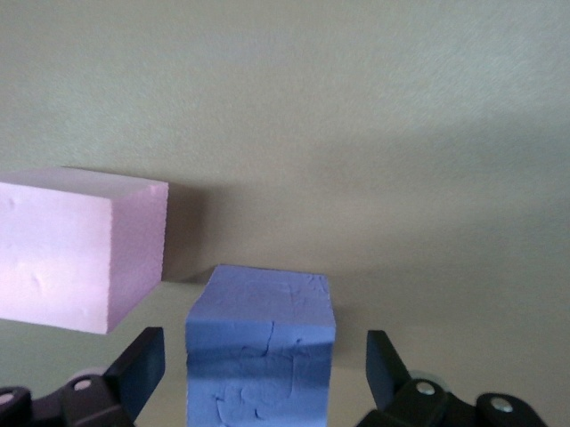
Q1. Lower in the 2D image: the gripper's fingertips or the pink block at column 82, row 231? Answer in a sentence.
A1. In the 2D image, the gripper's fingertips appear lower than the pink block at column 82, row 231.

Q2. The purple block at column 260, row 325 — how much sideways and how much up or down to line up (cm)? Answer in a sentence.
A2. Depth aside, aligning with the purple block at column 260, row 325 needs a move of 0.0 cm left and 2.2 cm up.

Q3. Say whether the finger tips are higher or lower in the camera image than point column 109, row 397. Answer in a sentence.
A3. The finger tips are higher in the camera image.

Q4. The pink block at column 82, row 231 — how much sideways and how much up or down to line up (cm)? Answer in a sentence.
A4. Depth aside, aligning with the pink block at column 82, row 231 needs a move of 7.1 cm left and 5.9 cm up.

